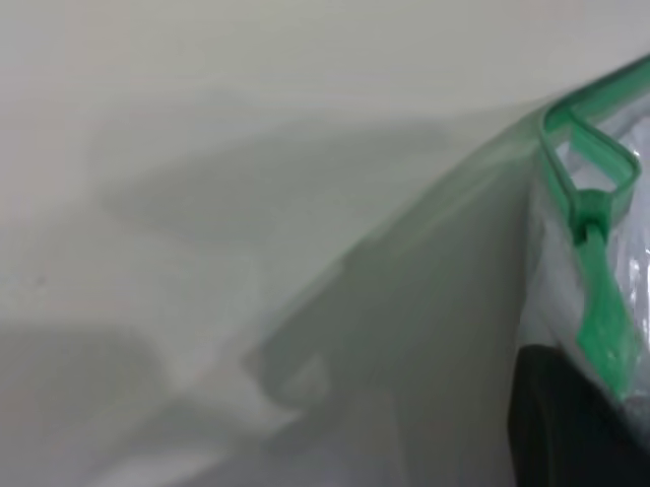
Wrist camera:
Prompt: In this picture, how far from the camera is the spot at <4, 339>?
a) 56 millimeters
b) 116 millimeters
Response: b

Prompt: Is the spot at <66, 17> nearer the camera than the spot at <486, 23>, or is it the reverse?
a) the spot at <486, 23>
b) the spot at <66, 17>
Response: b

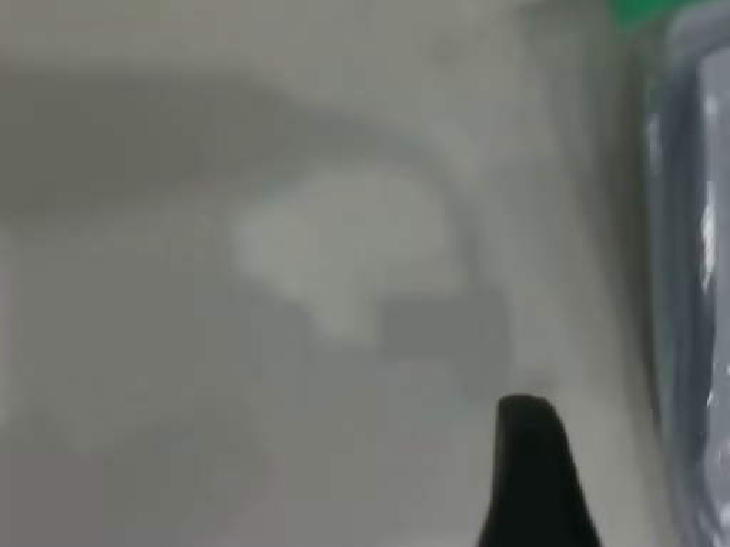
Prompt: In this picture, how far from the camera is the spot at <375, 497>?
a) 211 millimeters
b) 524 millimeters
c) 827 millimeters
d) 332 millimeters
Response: a

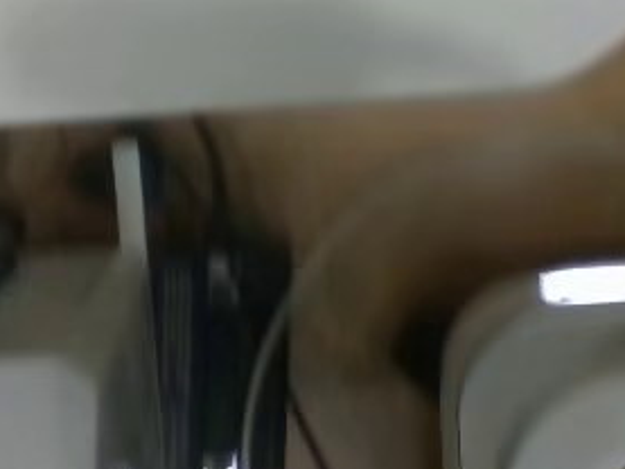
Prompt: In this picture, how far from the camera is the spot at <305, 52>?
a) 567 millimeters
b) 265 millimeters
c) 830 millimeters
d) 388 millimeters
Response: d

